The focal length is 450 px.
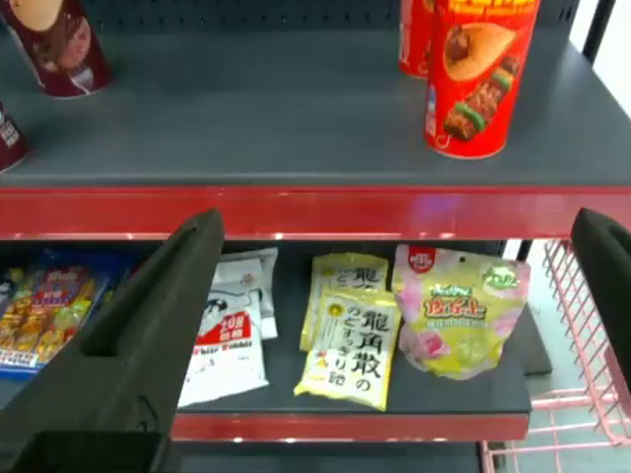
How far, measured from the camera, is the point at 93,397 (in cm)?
7.2

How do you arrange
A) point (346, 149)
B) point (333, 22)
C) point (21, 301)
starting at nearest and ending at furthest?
point (346, 149)
point (333, 22)
point (21, 301)

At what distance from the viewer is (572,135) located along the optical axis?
0.35m

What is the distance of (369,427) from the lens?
643 millimetres

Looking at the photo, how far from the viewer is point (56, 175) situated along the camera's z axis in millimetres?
366

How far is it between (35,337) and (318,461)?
600 millimetres

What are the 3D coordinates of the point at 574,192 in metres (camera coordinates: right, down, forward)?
(0.190, -0.032, 0.313)

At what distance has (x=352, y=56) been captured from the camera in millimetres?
496

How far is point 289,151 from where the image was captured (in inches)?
14.29

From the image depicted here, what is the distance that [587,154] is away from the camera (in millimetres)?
329

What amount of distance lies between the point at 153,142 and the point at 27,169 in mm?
94

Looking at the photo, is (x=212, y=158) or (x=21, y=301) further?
(x=21, y=301)

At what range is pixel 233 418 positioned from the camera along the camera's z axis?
2.166 feet

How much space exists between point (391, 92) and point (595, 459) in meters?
1.02

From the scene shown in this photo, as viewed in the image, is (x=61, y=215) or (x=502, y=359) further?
(x=502, y=359)

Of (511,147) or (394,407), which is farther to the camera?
(394,407)

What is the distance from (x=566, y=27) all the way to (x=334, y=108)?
325 millimetres

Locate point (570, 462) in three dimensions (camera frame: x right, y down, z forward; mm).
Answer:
(583, 517, 969)

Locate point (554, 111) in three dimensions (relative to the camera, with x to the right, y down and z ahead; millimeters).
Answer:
(209, -110, 377)

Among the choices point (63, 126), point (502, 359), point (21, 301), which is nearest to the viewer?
point (63, 126)

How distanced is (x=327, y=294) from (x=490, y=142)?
1.525ft

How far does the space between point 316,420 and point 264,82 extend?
0.46 meters

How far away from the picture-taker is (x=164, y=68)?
0.50m
